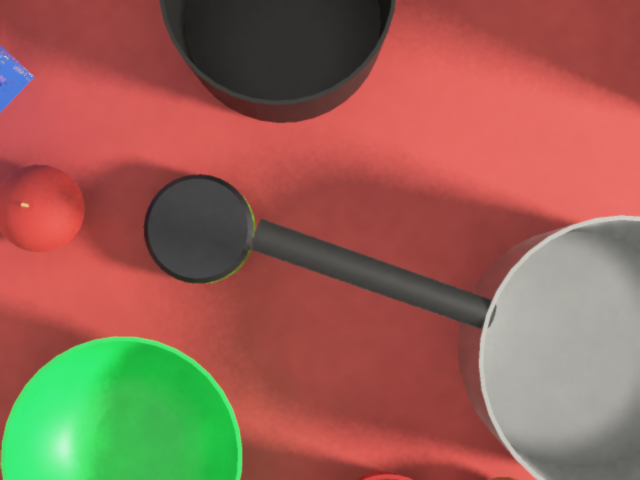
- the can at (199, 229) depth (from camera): 28.2 in.
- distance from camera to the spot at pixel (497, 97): 29.8 in.
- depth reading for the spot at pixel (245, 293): 29.5 in.
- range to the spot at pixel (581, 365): 29.3 in.
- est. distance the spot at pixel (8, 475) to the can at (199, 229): 8.9 in.
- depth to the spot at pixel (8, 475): 26.7 in.
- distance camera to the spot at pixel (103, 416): 29.2 in.
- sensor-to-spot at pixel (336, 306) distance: 29.5 in.
